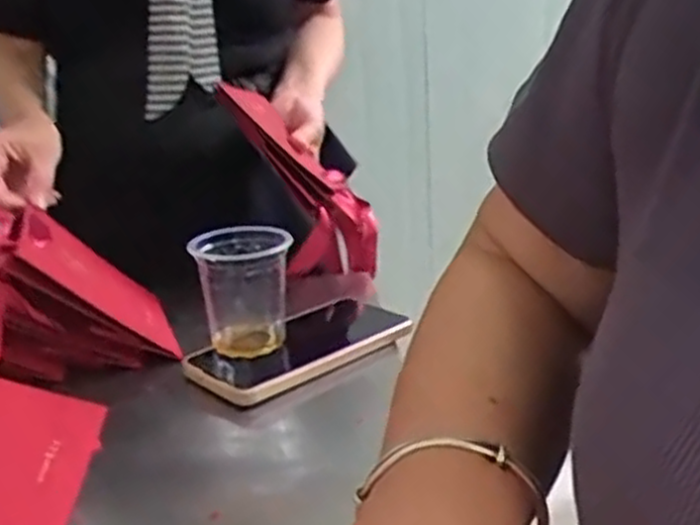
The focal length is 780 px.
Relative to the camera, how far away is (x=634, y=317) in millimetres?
237

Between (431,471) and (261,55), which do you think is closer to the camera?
(431,471)

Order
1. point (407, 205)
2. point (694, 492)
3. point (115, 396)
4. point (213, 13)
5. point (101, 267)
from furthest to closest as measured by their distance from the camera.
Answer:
point (407, 205) > point (213, 13) > point (101, 267) > point (115, 396) > point (694, 492)

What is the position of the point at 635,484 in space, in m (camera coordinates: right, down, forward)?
(0.081, 0.063, 0.227)

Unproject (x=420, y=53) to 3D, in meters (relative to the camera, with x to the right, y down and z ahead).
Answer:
(0.172, -0.512, 1.937)

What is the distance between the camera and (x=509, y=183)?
304mm

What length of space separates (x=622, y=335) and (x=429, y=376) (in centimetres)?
7.7

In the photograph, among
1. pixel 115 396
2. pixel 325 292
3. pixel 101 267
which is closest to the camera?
pixel 115 396

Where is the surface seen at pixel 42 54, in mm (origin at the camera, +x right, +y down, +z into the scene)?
(-384, -259, 961)

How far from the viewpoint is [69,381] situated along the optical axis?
54.8 cm

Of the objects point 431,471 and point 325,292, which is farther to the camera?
point 325,292

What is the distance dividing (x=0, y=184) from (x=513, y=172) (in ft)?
1.54

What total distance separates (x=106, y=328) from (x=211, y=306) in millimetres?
76

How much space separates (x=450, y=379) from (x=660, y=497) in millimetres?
79

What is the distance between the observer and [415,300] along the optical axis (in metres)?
2.03

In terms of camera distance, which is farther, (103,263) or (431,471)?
(103,263)

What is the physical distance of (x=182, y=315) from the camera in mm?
643

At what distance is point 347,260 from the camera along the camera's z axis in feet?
2.42

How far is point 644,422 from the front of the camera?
23.1 cm

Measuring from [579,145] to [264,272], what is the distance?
0.30 meters

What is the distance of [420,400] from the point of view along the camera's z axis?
282 mm

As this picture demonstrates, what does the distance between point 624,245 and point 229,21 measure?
0.71 metres

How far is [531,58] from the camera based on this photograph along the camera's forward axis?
7.559 feet
